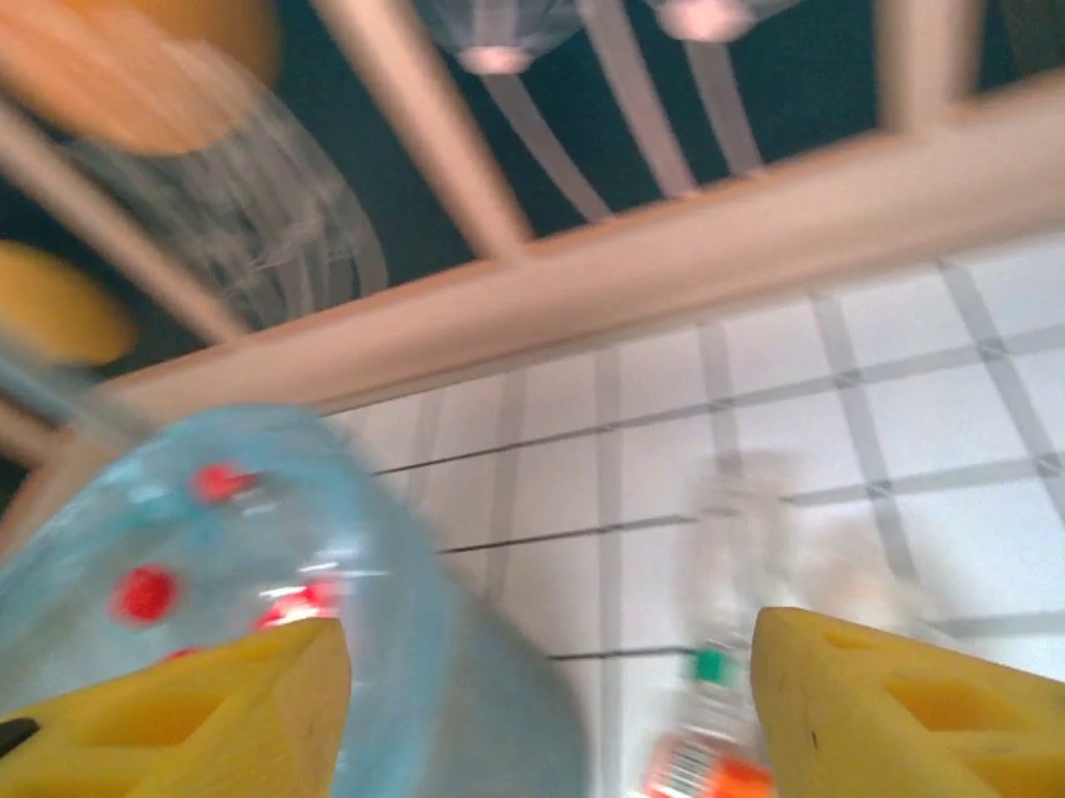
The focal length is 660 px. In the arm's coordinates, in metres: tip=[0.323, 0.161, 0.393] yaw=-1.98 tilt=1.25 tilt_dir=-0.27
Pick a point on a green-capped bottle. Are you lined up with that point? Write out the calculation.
Green-capped bottle: pixel (718, 665)
Where the gripper would land, going straight down: below the picture
Gap right in the picture ≈ -0.021 m
Gap up in the picture ≈ 0.118 m
Picture right, in the arm's axes = (cos(yaw), sin(yaw)) = (cos(-1.98), sin(-1.98)) = (-0.398, -0.917)
Picture up, in the arm's axes = (-sin(yaw), cos(yaw)) = (0.917, -0.398)
Move = gap right × picture right + gap up × picture up = -0.021 × (-0.398, -0.917) + 0.118 × (0.917, -0.398) = (0.117, -0.028) m
New position = tip + move = (0.323, 0.161) + (0.117, -0.028) = (0.440, 0.133) m
Distance to move = √(0.117² + (-0.028)²) = 0.120 m
Lined up (within 0.02 m)? 0.120 ≥ 0.02, so no
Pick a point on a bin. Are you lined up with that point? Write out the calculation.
Bin: pixel (217, 551)
Where the gripper would land, going straight down: below the picture
Gap right in the picture ≈ -0.250 m
Gap up in the picture ≈ 0.152 m
Picture right, in the arm's axes = (cos(yaw), sin(yaw)) = (cos(-1.98), sin(-1.98)) = (-0.398, -0.917)
Picture up, in the arm's axes = (-sin(yaw), cos(yaw)) = (0.917, -0.398)
Move = gap right × picture right + gap up × picture up = -0.250 × (-0.398, -0.917) + 0.152 × (0.917, -0.398) = (0.239, 0.169) m
New position = tip + move = (0.323, 0.161) + (0.239, 0.169) = (0.562, 0.330) m
Distance to move = √(0.239² + 0.169²) = 0.293 m
Lined up (within 0.02 m)? 0.293 ≥ 0.02, so no
